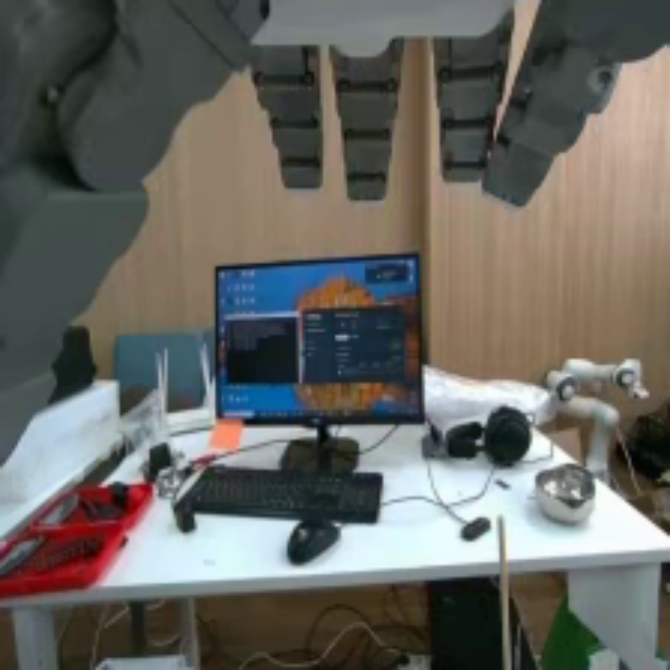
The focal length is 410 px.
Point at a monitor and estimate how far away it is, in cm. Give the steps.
Location: (318, 345)
Endpoints: (215, 350), (418, 345)
Span in the image = √((418 − 215)² + (350 − 345)²) = 203 px
Real span ≈ 53.5 cm
Distance from the camera = focal length × real span / span in the image = 410 × 53.5 / 203 = 108.1 cm
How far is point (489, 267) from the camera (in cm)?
252.7
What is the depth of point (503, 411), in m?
1.019
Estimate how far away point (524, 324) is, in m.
2.575
